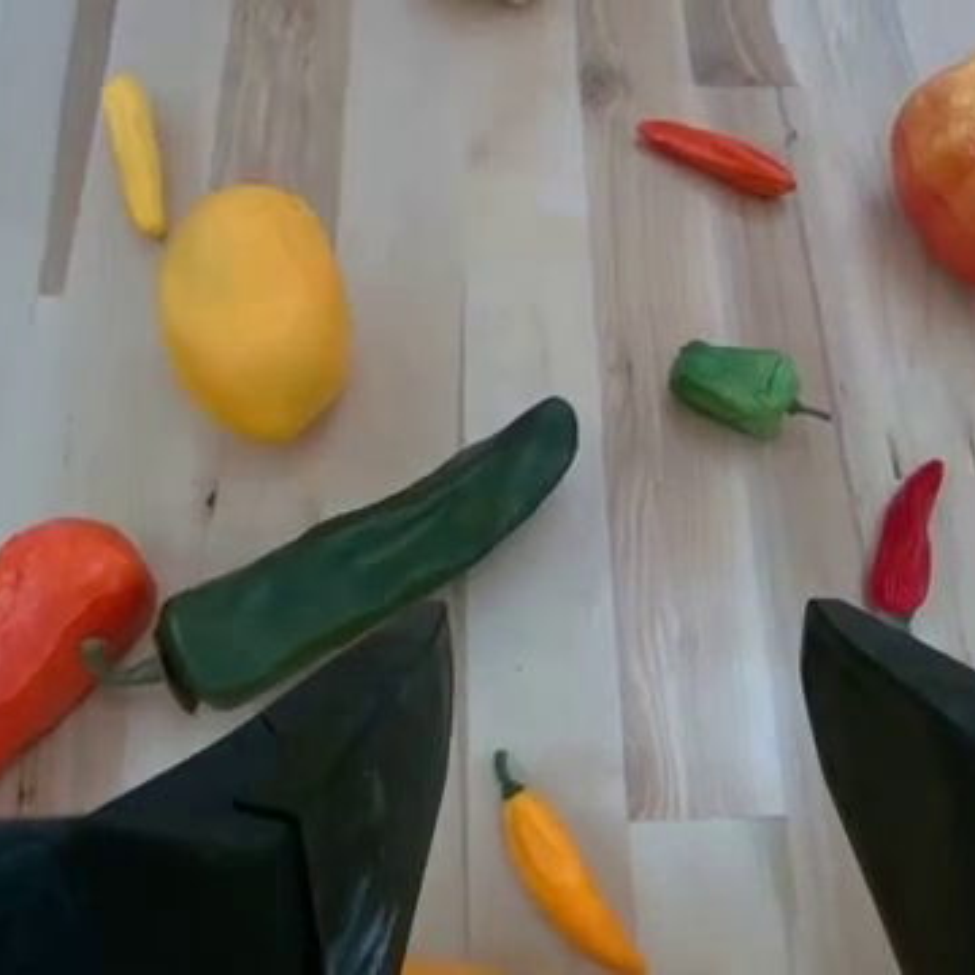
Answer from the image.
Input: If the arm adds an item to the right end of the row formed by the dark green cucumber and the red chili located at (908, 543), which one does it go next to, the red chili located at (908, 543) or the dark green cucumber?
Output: The red chili
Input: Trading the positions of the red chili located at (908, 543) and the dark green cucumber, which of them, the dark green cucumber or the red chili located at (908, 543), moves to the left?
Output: The red chili
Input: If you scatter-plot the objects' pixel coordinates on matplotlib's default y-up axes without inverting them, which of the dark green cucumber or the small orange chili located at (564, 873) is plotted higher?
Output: The small orange chili
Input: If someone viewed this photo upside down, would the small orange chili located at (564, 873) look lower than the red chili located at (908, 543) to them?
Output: No
